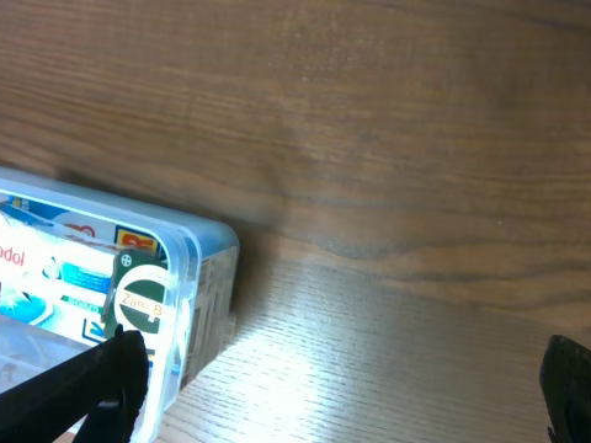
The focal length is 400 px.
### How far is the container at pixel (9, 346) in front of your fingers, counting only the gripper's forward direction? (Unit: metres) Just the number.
0.18

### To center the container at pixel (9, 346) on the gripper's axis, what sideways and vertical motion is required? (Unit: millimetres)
left: 276 / down: 159

